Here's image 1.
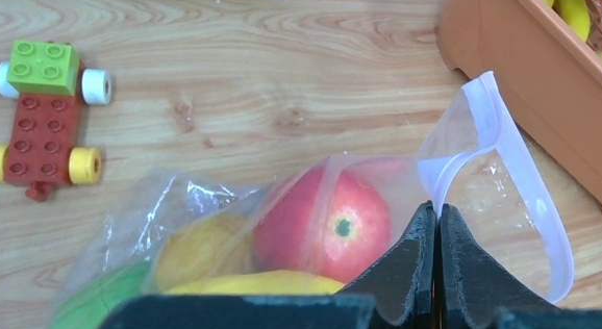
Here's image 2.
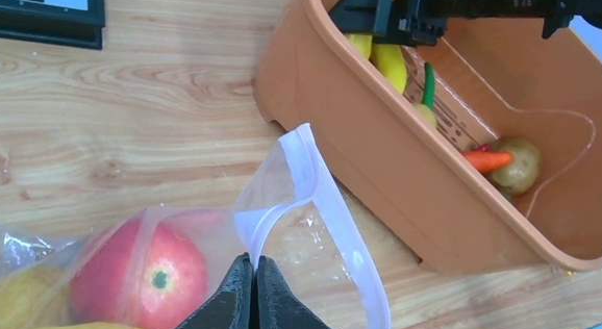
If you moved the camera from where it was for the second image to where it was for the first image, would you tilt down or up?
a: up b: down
b: down

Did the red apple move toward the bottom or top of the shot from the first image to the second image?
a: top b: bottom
b: bottom

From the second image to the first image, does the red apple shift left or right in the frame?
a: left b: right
b: right

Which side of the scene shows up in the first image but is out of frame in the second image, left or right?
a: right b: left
b: left

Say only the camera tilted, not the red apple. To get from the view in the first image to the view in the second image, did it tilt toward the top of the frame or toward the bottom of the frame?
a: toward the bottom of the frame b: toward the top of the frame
b: toward the top of the frame

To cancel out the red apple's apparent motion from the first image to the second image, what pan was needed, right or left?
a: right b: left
b: left

